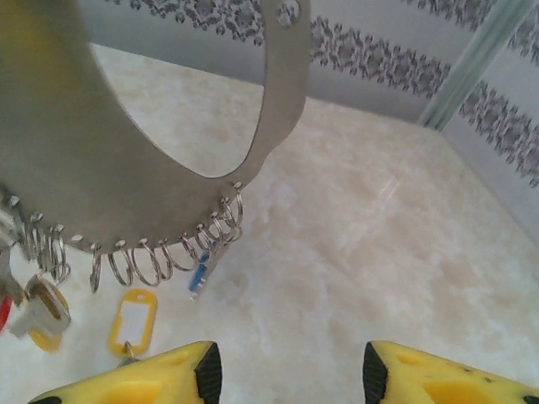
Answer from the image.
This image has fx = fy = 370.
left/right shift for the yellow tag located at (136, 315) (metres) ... left by 0.099
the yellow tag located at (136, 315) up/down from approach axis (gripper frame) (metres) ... down by 0.082
